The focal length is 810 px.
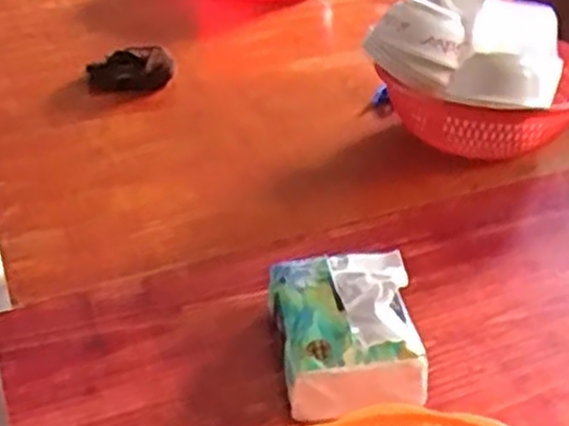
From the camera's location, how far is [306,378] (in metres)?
0.581

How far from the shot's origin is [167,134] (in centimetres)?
100.7

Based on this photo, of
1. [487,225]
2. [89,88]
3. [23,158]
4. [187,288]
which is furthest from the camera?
[89,88]

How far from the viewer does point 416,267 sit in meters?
0.754

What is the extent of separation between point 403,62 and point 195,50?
45.3cm

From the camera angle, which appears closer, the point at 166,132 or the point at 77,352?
the point at 77,352

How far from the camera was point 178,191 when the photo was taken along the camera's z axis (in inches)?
34.99

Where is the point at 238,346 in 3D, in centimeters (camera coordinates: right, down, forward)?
(-3.8, 11.1, 68.2)

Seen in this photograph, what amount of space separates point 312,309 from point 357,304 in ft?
0.115

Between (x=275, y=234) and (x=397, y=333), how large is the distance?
0.794 feet

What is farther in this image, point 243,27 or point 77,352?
point 243,27

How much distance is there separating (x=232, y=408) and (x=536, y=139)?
48.2 cm

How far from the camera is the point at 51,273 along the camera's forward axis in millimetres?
769

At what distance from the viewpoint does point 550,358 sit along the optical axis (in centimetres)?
65.4

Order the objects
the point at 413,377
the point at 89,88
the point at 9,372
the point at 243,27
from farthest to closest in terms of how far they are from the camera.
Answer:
the point at 243,27
the point at 89,88
the point at 9,372
the point at 413,377

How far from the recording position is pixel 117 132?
99.6 centimetres

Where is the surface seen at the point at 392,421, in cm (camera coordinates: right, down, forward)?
(6.7, 13.1, 50.5)

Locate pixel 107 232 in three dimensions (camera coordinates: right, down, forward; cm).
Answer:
(-17.8, 1.9, 83.0)

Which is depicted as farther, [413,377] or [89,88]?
[89,88]

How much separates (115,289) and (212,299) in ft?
0.290

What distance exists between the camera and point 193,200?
864 mm

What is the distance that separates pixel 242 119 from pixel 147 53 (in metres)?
0.180

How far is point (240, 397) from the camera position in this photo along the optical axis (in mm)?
629
